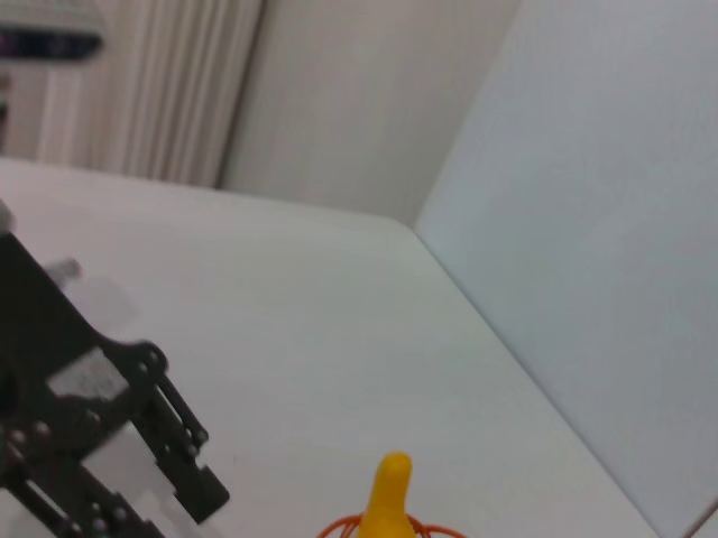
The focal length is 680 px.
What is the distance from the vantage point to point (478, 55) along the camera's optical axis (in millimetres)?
907

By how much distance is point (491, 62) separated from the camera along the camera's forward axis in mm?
651

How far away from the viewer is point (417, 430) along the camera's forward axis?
17.51 inches

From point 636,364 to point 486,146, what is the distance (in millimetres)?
256

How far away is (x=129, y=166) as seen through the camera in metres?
1.66

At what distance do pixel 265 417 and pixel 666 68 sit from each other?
0.36m

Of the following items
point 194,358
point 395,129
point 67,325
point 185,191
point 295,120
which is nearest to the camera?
point 67,325

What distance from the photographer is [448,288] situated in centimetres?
63.0

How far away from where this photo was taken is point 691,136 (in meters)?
0.46

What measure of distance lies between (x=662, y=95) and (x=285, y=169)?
1.05 meters

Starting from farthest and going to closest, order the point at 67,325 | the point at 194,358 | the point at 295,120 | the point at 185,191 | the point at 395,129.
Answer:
the point at 295,120
the point at 395,129
the point at 185,191
the point at 194,358
the point at 67,325

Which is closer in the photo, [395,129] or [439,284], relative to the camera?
[439,284]

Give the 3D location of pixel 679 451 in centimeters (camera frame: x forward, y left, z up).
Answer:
(44.9, -20.5, -11.8)

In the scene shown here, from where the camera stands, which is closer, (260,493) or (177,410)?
(177,410)

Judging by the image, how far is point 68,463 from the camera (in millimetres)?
223

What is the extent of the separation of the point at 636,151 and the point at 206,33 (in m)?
1.28

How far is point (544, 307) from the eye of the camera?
0.56m

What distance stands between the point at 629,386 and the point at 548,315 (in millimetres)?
93

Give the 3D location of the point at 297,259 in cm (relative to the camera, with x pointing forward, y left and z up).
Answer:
(57.1, 5.8, 0.9)

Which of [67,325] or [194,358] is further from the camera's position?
[194,358]

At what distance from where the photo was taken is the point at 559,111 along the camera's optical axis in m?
0.56

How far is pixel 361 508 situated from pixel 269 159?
123.6cm

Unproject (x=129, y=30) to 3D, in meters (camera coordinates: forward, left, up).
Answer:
(1.485, 0.513, 0.520)
